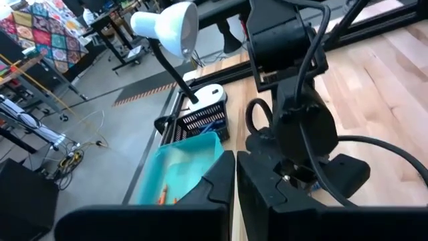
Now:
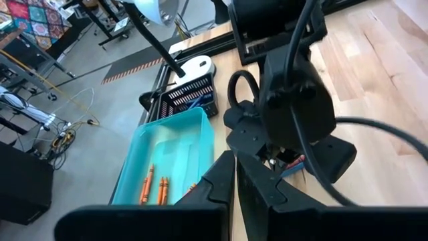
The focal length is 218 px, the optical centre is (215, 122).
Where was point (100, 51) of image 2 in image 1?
[113, 76]
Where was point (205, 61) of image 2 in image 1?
[217, 90]
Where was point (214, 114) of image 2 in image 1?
[225, 139]
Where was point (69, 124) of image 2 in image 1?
[78, 144]
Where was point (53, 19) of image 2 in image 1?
[72, 46]
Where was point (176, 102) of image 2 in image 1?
[189, 127]
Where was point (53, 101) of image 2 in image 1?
[64, 122]
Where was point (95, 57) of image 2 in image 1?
[108, 81]
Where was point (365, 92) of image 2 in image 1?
[367, 122]
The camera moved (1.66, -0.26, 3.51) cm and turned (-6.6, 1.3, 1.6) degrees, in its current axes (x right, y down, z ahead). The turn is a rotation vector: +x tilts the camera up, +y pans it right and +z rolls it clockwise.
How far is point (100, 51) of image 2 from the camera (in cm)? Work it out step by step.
Match in image 1: (113, 76)
Lens distortion: small
Without the rotation = (113, 76) rotated by (6.6, -1.3, -1.6) degrees = (102, 51)
Shift in x = 102 - 100 = 2 px, too small to triangulate
Estimated depth ≈ 411.8 cm
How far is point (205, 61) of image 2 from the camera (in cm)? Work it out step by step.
Match in image 1: (217, 90)
Lens distortion: small
Without the rotation = (217, 90) rotated by (6.6, -1.3, -1.6) degrees = (211, 64)
Shift in x = 211 - 205 = 6 px, too small to triangulate
Estimated depth ≈ 63.1 cm
